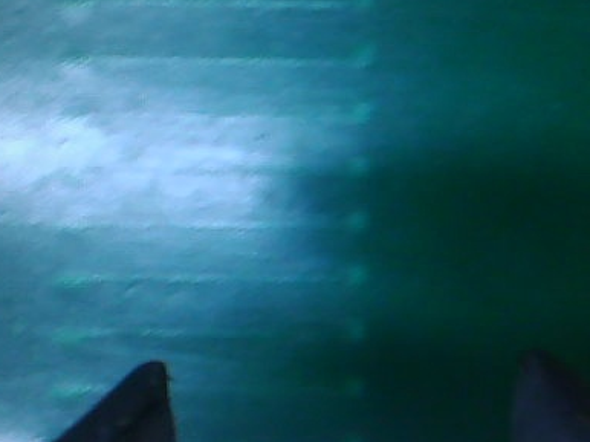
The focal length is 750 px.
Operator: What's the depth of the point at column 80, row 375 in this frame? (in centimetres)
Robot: Roughly 20.1 cm from the viewpoint.
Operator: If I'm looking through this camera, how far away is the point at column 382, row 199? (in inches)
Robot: 7.6 in from the camera.
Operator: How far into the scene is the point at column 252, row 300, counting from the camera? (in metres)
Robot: Close to 0.197 m.
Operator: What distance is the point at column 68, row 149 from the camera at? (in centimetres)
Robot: I'd estimate 19.8 cm.
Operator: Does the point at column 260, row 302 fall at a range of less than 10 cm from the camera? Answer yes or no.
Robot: no
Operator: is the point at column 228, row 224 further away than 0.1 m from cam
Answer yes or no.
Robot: yes
